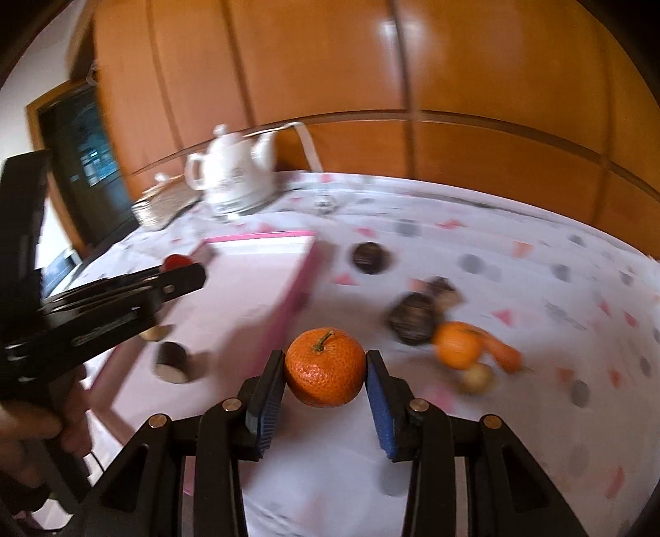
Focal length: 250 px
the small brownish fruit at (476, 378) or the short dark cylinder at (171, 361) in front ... The small brownish fruit
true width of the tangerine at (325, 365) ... 1.4 inches
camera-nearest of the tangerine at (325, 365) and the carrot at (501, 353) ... The tangerine
